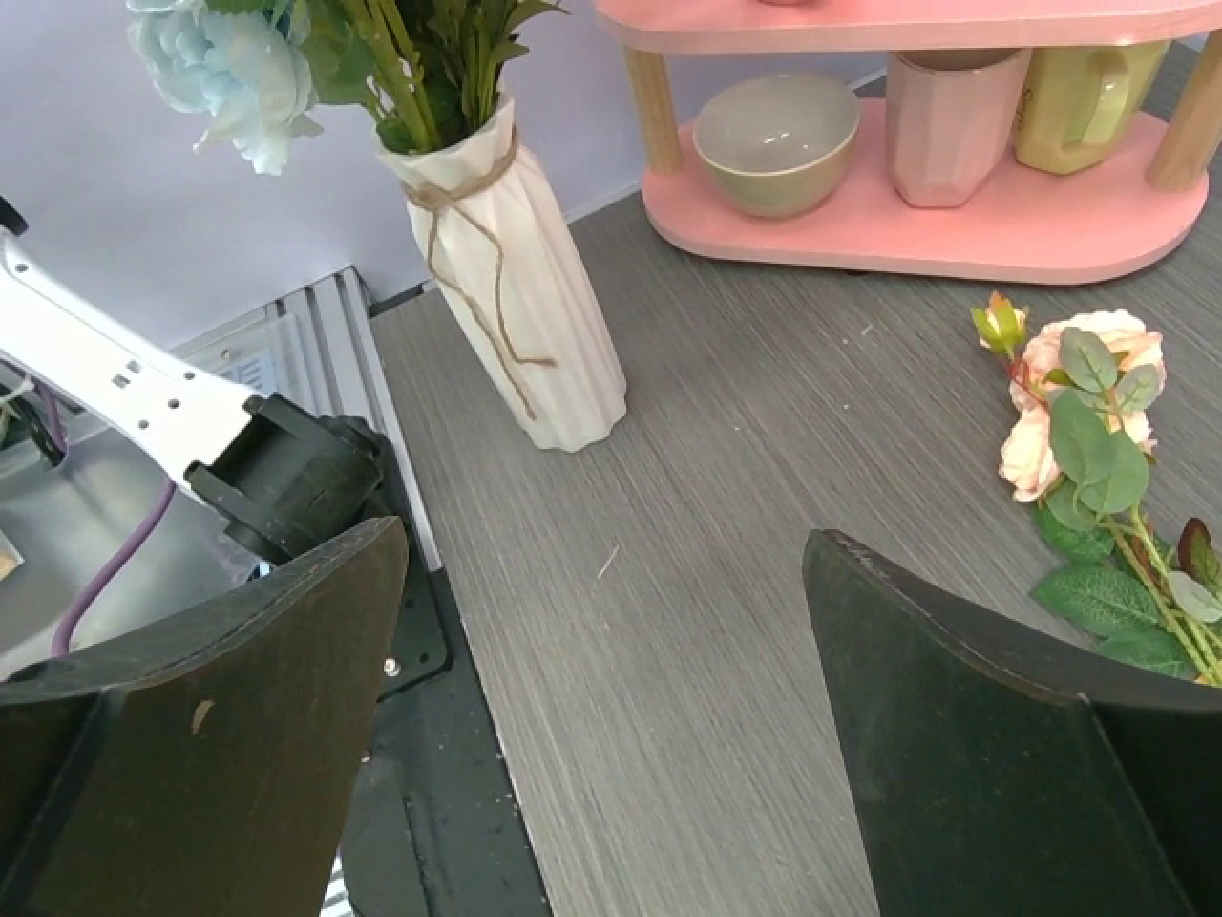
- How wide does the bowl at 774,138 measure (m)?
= 0.114
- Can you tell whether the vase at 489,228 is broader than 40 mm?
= yes
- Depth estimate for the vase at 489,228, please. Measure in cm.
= 36.0
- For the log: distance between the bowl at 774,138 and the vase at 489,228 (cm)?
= 29.4
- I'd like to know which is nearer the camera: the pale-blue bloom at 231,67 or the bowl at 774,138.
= pale-blue bloom
